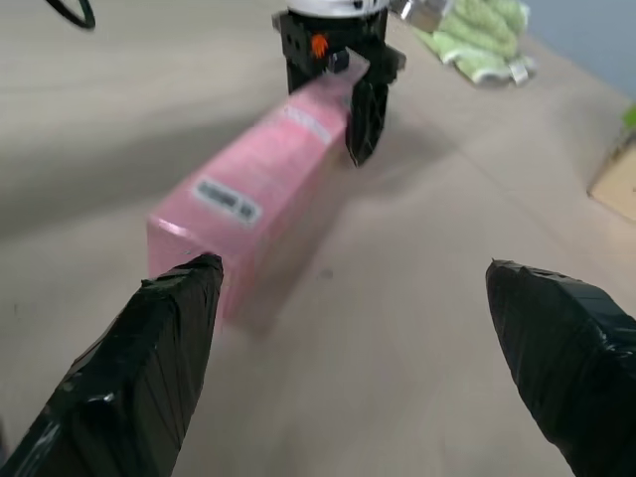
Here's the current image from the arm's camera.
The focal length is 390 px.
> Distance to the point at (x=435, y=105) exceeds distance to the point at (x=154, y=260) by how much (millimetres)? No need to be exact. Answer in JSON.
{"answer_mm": 221}
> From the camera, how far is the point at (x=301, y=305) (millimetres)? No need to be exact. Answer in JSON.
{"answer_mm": 217}
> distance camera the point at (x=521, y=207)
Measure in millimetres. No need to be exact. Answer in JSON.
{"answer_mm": 325}
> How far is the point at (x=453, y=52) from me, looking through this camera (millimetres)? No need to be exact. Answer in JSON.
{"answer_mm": 458}
